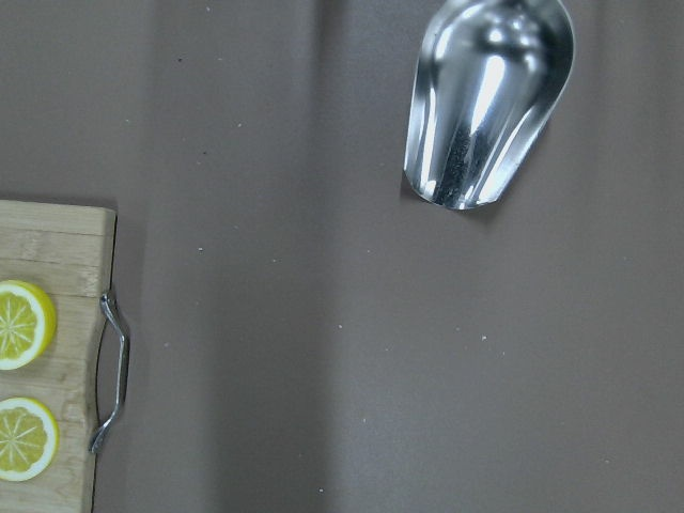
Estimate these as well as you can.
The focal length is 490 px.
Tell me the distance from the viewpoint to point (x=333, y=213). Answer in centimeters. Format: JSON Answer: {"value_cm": 35.9}
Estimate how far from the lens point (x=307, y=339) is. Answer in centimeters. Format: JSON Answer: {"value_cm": 35.9}
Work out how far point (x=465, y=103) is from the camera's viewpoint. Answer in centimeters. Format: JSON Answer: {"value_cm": 32.8}
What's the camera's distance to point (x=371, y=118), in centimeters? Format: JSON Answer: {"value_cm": 35.9}
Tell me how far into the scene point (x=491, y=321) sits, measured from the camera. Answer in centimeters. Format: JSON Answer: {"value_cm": 35.1}
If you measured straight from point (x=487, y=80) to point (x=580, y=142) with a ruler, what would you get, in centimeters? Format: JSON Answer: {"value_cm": 8.4}
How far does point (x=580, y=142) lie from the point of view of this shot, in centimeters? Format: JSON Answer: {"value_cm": 35.0}
